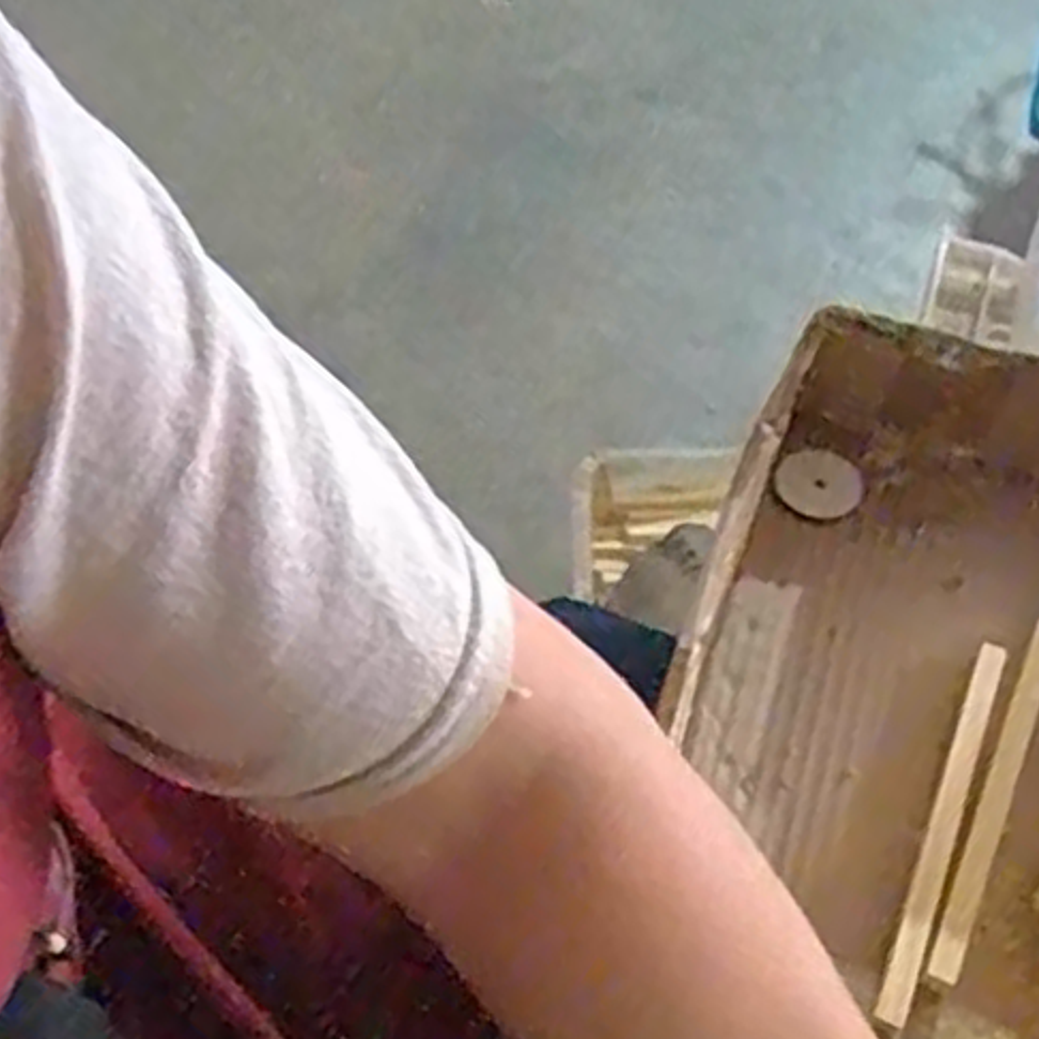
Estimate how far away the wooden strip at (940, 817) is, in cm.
49.3
